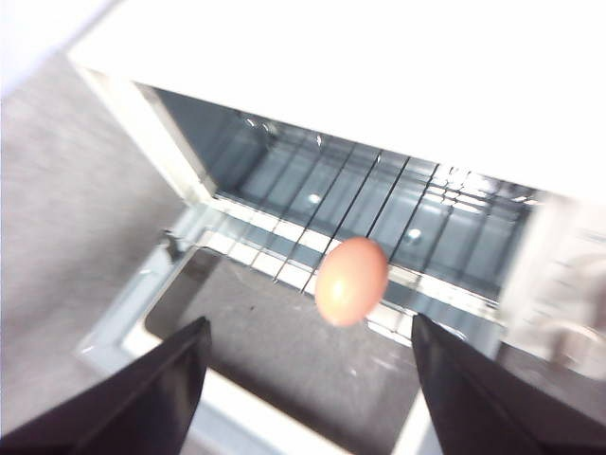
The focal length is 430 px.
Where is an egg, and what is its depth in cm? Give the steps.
Pixel: (352, 275)
Opposite edges: (320, 311), (381, 250)
Apparent size = √((381 − 320)² + (311 − 250)²) = 86 px
Real size ≈ 5.9 cm
Depth = focal length × real size ÷ apparent size = 430 × 5.9 ÷ 86 = 29.5 cm
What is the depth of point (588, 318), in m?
0.22
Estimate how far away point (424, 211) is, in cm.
38.4
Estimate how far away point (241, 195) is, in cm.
42.5
